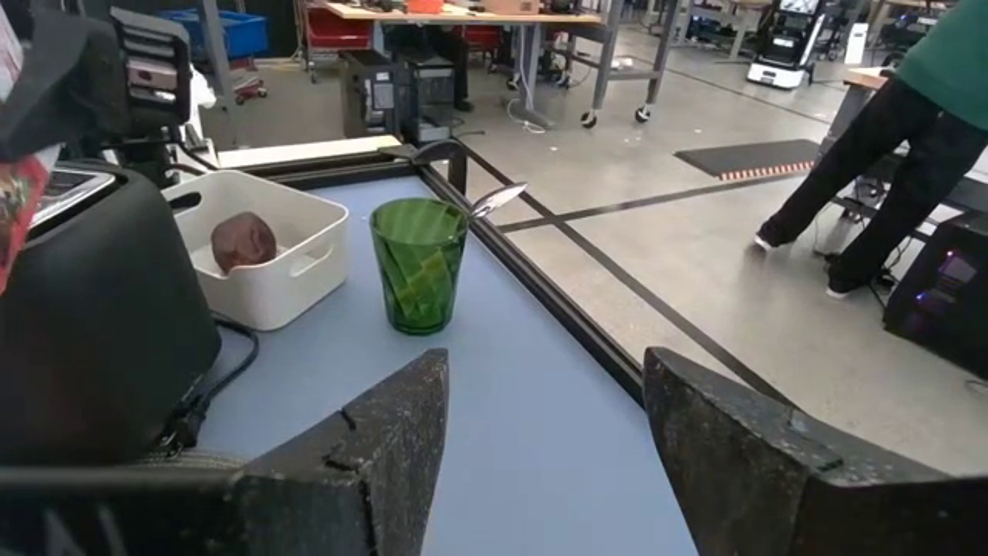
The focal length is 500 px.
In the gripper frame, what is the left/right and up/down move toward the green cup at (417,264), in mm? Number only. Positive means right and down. -80, 83
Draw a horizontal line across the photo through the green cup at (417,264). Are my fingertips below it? yes
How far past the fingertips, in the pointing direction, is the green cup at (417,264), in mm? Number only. 311
